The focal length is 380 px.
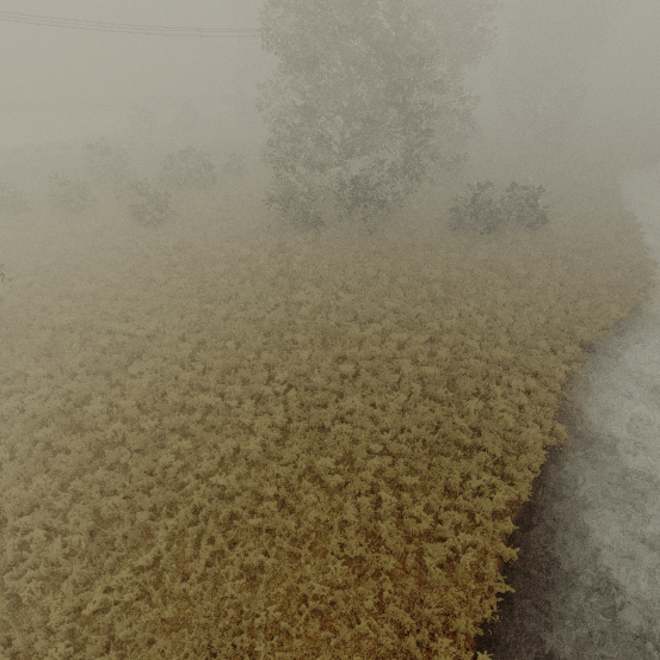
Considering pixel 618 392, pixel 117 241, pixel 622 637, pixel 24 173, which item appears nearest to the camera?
pixel 622 637

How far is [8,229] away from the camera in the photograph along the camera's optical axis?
24709 millimetres

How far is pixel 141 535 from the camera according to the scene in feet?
35.1

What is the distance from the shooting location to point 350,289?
20979 mm

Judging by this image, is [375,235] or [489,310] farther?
[375,235]

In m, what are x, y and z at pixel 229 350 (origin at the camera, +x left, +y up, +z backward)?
(4.23, -0.87, -16.35)

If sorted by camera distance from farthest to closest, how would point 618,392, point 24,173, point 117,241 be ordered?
point 24,173, point 117,241, point 618,392

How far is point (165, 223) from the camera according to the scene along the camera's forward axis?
2743cm

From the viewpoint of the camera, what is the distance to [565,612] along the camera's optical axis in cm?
956

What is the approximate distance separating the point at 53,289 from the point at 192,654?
59.9 feet

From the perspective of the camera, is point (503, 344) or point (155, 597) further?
point (503, 344)

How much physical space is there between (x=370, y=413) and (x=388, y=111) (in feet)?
54.1

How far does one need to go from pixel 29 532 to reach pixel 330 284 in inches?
616

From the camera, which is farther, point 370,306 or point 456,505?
point 370,306

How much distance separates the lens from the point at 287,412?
47.2 feet

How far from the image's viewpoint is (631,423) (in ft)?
47.8

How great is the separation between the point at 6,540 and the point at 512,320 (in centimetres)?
2062

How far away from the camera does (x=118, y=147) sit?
3119cm

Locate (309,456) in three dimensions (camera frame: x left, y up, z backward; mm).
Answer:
(648, -4171, -12568)

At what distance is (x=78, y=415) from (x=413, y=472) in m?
11.7

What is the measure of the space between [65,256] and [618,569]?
28721 mm
